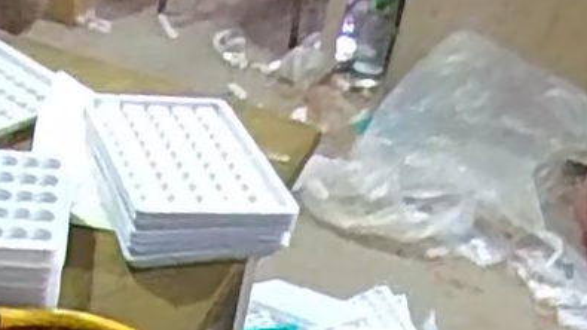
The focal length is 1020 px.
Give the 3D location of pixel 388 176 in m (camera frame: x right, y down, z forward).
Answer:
(0.174, 0.021, 1.921)

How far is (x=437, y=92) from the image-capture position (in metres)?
2.042

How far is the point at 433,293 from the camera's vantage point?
6.008ft

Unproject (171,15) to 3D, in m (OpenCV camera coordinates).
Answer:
(-0.304, -0.372, 2.530)

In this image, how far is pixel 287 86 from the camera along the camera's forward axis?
2.466 metres

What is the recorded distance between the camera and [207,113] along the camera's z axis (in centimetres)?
62.6

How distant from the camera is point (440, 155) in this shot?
6.488 feet

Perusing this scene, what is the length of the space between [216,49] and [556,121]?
31.87 inches

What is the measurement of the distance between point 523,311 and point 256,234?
1348 mm

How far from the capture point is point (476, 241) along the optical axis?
1.934 metres

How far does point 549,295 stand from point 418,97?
48.8 cm

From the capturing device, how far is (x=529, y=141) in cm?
203.2

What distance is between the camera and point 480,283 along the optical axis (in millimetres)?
1869

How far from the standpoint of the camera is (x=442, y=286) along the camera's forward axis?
1.857m

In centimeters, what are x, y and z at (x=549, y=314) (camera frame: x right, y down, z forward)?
(43.2, 25.5, 179.3)

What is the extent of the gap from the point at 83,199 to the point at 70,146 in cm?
3.6

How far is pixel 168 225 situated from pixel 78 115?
0.354ft
